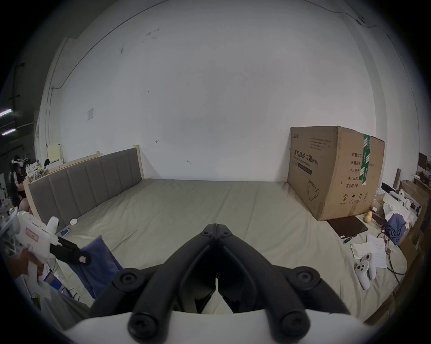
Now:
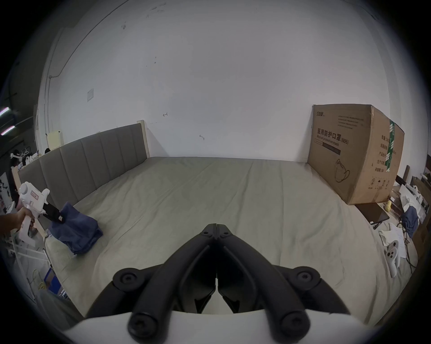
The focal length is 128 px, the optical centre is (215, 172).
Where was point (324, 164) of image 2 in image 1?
[300, 183]
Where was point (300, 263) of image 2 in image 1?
hidden
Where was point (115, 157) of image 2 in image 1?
[113, 178]
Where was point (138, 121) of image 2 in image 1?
[134, 146]
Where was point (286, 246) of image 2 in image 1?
hidden
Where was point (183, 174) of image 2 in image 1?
[171, 196]
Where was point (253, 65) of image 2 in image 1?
[233, 95]
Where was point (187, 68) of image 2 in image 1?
[176, 99]
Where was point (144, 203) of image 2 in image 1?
[138, 220]
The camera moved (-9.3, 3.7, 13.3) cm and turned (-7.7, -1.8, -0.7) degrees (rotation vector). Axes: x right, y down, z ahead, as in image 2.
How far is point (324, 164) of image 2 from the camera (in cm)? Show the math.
Match in image 1: (300, 183)
Lens distortion: too large to triangulate
Depth ≈ 65.6 cm
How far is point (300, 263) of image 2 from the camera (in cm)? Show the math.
Match in image 1: hidden, so can't triangulate
Depth ≈ 23.2 cm
